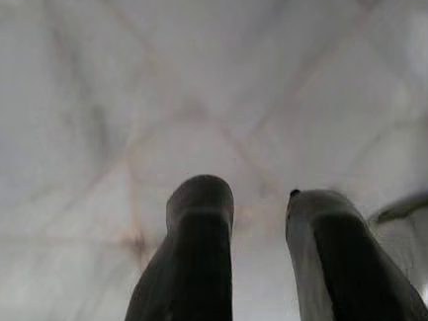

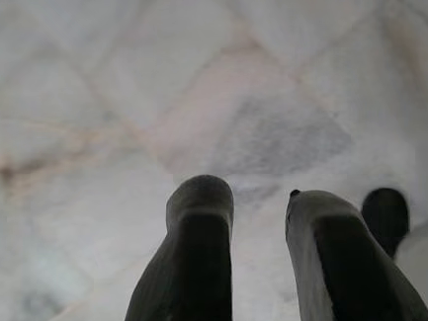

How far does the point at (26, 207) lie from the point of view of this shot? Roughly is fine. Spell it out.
twenty-seven inches
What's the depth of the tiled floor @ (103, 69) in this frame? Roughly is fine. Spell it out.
twenty-seven inches
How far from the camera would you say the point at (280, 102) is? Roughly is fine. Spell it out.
twenty-four inches
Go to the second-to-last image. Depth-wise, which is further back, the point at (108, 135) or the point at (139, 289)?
the point at (108, 135)
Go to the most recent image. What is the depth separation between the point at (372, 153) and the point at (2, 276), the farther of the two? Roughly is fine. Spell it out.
four inches
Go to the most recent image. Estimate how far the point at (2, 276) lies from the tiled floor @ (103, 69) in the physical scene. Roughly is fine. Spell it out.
fifteen inches
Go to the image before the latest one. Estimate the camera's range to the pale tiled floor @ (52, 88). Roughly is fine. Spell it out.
twenty-five inches
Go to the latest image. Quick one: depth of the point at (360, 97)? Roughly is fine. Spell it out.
twenty-four inches
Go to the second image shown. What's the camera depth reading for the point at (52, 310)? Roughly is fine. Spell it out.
twenty-seven inches
